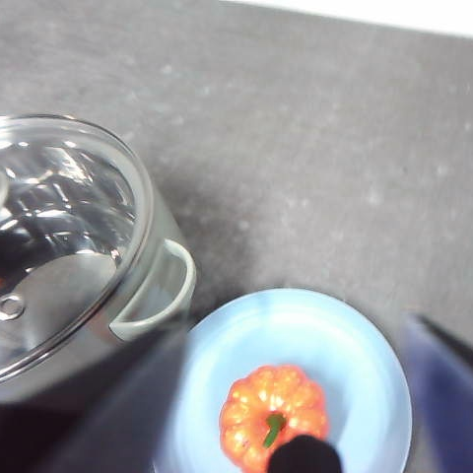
the blue plate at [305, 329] vertical displacement from fingertip boresight, wrist camera: Down 15cm
the lid at [58, 236] sideways distance from gripper: Left 23cm
axial distance tip to the lid at [58, 236]: 28cm
the blue plate depth value: 39cm
